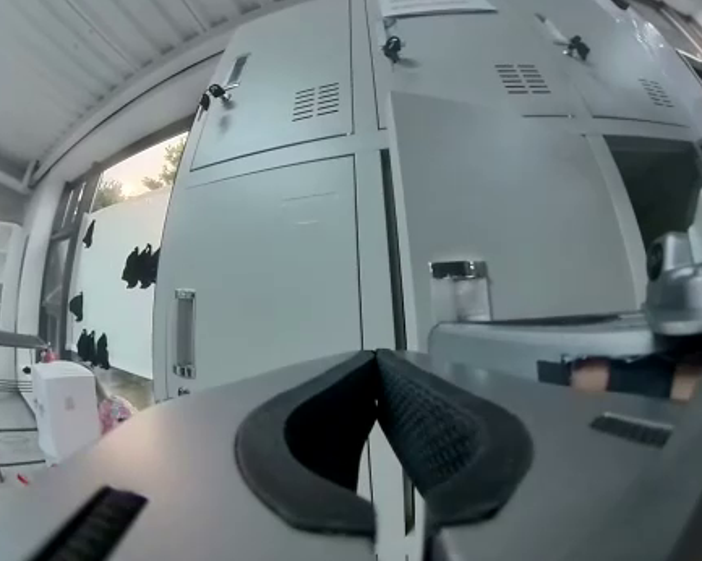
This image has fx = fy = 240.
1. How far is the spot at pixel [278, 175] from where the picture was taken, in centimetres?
roughly 27.3 centimeters
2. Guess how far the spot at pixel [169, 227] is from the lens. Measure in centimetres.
roughly 31.2 centimeters
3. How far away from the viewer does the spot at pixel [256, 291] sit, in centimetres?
roughly 26.0 centimeters
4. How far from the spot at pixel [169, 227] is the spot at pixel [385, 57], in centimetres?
roughly 39.9 centimeters
